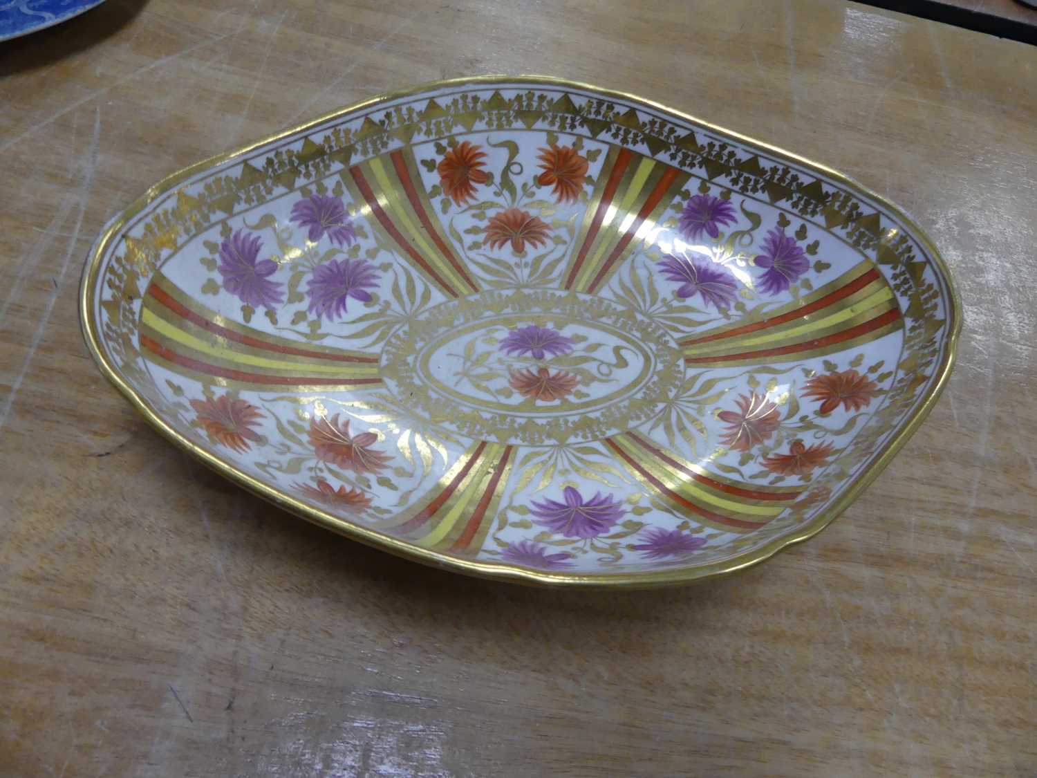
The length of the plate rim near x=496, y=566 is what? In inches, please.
10.6 in.
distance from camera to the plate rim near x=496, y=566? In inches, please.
18.1 in.
